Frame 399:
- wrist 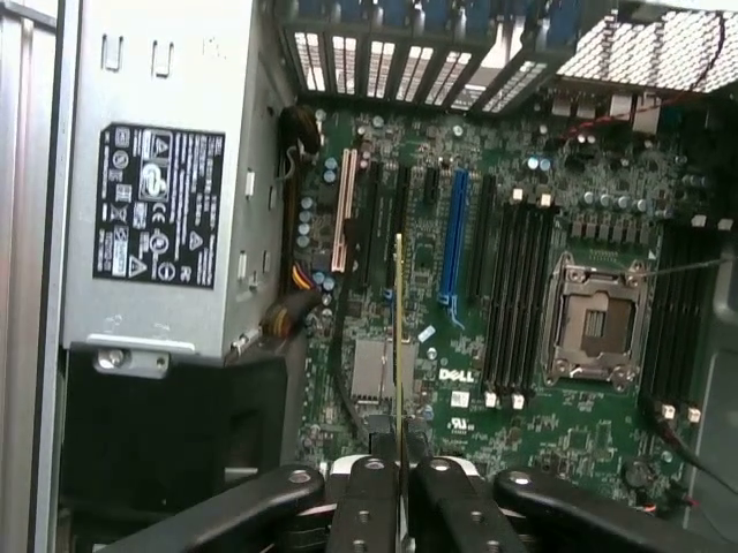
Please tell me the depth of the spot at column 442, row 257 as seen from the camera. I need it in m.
about 0.339 metres

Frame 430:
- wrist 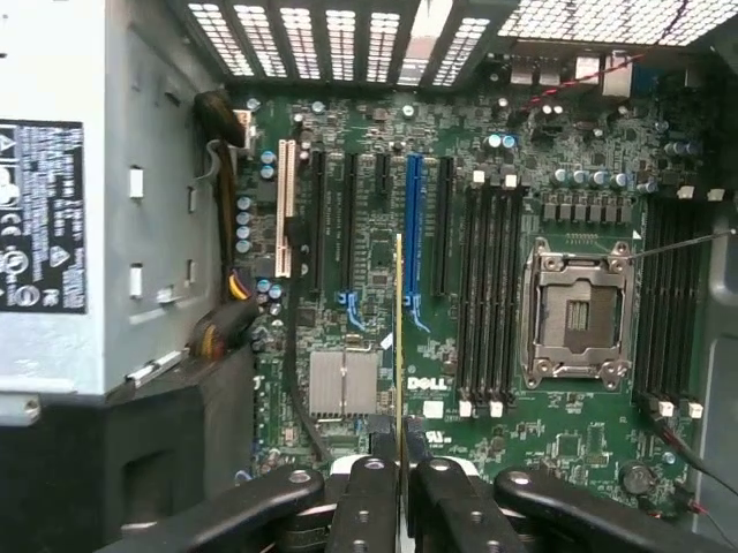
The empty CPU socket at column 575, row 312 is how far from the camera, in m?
about 0.308 metres

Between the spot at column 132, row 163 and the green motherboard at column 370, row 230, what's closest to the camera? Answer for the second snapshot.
the spot at column 132, row 163

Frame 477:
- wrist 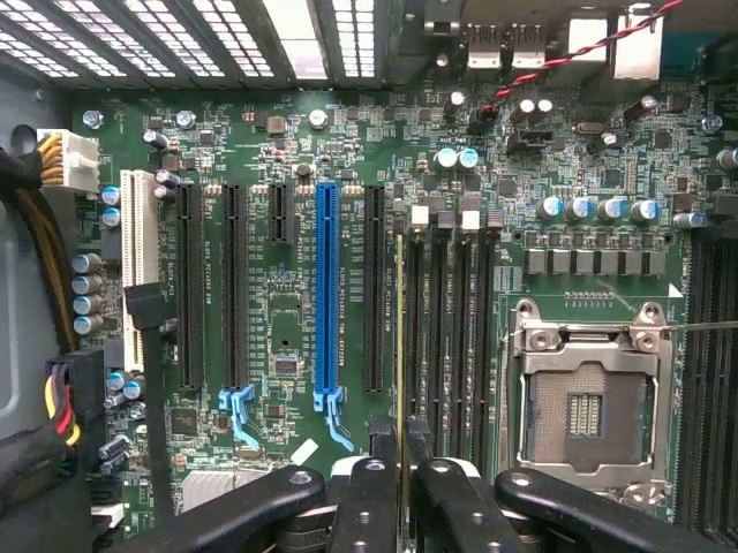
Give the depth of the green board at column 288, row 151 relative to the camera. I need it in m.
about 0.201 metres

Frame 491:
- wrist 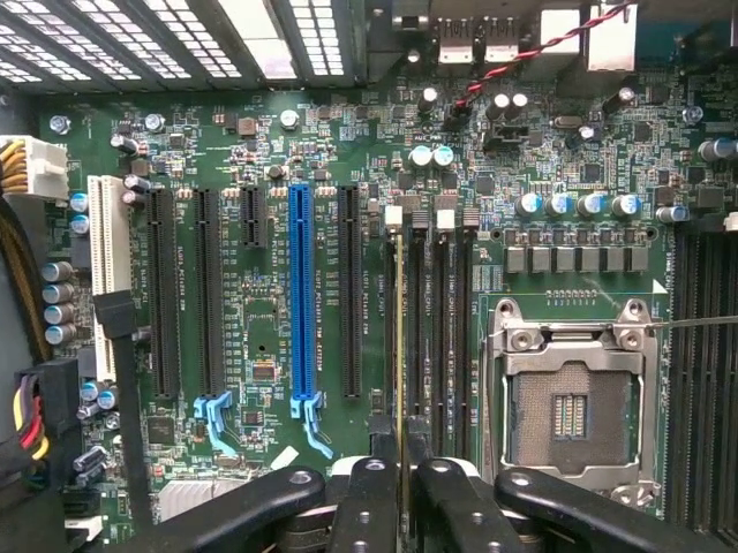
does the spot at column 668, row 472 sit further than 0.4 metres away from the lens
no

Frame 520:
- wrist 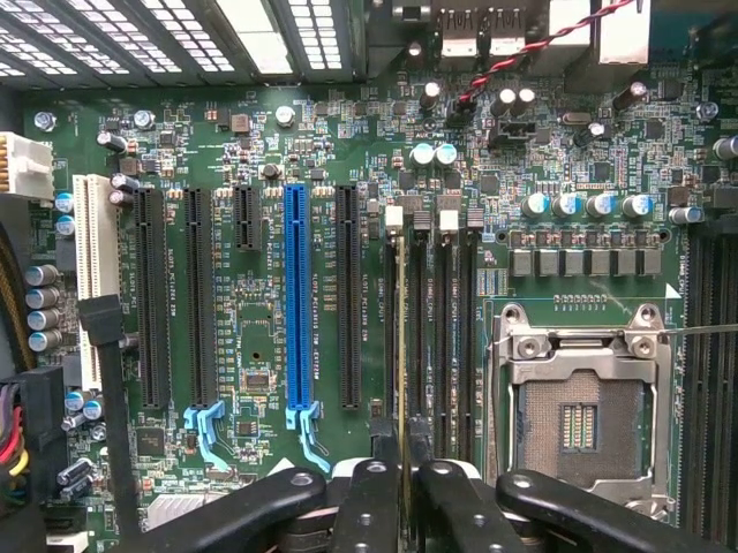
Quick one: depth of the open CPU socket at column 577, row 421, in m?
about 0.189 metres

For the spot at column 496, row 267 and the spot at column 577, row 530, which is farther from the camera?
the spot at column 496, row 267

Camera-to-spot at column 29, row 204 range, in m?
about 0.191 metres

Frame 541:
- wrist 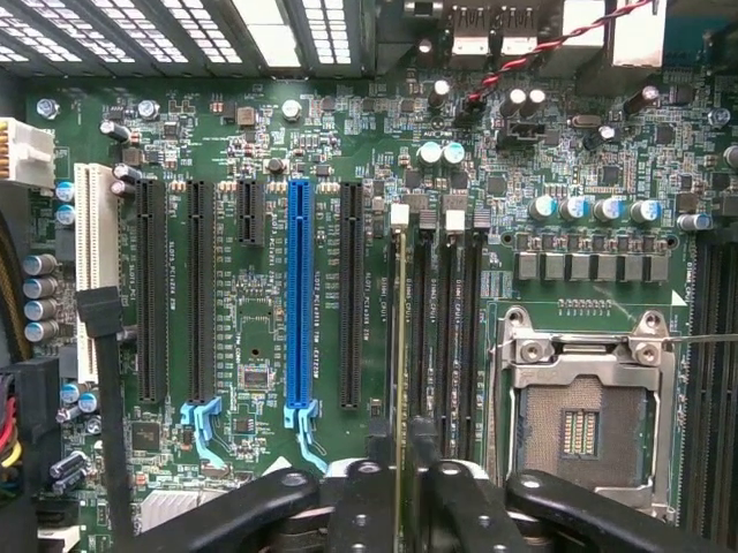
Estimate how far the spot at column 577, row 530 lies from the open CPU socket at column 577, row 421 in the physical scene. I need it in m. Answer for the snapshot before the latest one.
about 0.114 metres

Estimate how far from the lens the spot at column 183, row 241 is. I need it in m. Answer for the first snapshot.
about 0.188 metres

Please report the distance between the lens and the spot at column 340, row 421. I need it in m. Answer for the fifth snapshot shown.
about 0.193 metres

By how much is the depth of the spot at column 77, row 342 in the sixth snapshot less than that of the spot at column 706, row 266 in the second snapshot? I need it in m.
0.121 metres

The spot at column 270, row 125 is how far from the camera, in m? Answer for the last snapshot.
about 0.185 metres

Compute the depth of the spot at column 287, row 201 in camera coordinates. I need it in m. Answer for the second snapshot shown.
about 0.284 metres

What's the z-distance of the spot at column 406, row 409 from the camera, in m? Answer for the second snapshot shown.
about 0.311 metres

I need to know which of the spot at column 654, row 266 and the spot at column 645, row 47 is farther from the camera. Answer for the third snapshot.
the spot at column 654, row 266

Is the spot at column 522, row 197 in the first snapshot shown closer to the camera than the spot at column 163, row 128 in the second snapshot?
no

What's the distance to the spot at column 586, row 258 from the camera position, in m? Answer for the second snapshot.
about 0.304 metres

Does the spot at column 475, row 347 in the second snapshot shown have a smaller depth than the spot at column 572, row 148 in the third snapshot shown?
no

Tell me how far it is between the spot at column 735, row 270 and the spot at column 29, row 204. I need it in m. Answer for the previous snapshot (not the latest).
about 0.294 metres

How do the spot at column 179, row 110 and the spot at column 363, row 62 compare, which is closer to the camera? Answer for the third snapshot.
the spot at column 363, row 62

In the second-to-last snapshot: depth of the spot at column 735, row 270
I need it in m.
about 0.182 metres

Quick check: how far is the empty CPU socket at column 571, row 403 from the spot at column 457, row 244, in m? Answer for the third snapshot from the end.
about 0.087 metres

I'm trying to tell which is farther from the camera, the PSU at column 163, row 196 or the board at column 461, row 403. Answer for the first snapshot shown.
the board

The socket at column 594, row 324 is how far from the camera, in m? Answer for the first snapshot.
about 0.345 metres

